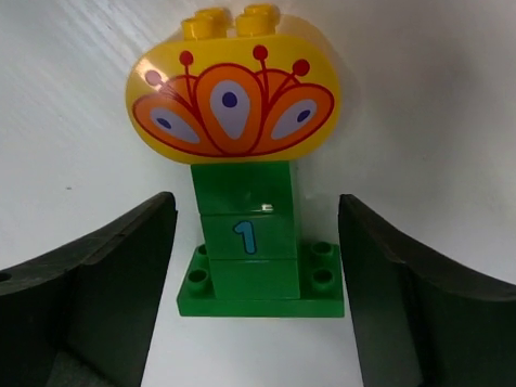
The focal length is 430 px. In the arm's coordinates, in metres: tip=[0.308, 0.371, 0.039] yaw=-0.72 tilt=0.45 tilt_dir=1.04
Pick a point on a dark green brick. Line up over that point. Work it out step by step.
Dark green brick: at (245, 237)
Where the gripper would land: (255, 202)
Error right in the image ≈ -0.002 m
Error up in the image ≈ -0.007 m
Image right, in the arm's axes = (cos(yaw), sin(yaw)) = (cos(-0.72), sin(-0.72)) = (0.752, -0.659)
Image up, in the arm's axes = (-sin(yaw), cos(yaw)) = (0.659, 0.752)
Move = error right * image right + error up * image up = -0.002 * (0.752, -0.659) + (-0.007) * (0.659, 0.752) = (-0.006, -0.004) m
Goal = tip + move = (0.308, 0.371) + (-0.006, -0.004) = (0.302, 0.367) m
Distance to move = sqrt((-0.006)^2 + (-0.004)^2) = 0.007 m
Lined up before moving (within 0.02 m)? 0.007 < 0.02, so yes
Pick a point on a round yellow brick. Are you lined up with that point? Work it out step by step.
Round yellow brick: at (232, 101)
Where the gripper would land: (255, 202)
Error right in the image ≈ -0.004 m
Error up in the image ≈ 0.041 m
Image right, in the arm's axes = (cos(yaw), sin(yaw)) = (cos(-0.72), sin(-0.72)) = (0.752, -0.659)
Image up, in the arm's axes = (-sin(yaw), cos(yaw)) = (0.659, 0.752)
Move = error right * image right + error up * image up = -0.004 * (0.752, -0.659) + 0.041 * (0.659, 0.752) = (0.024, 0.033) m
Goal = tip + move = (0.308, 0.371) + (0.024, 0.033) = (0.332, 0.404) m
Distance to move = sqrt(0.024^2 + 0.033^2) = 0.041 m
Lined up (within 0.02 m)? 0.041 >= 0.02, so no
